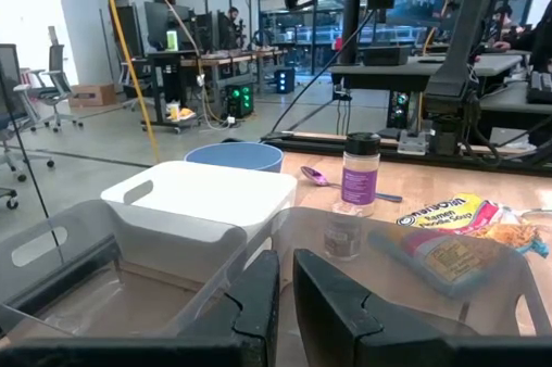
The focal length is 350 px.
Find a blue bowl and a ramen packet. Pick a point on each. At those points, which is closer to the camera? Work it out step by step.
Blue bowl: pixel (258, 156), depth ≈ 58.1 cm
Ramen packet: pixel (472, 216), depth ≈ 38.3 cm
Comparison: 38.3 < 58.1
Answer: ramen packet
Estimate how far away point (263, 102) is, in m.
5.55
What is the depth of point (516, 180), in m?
0.58
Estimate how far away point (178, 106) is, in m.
4.63
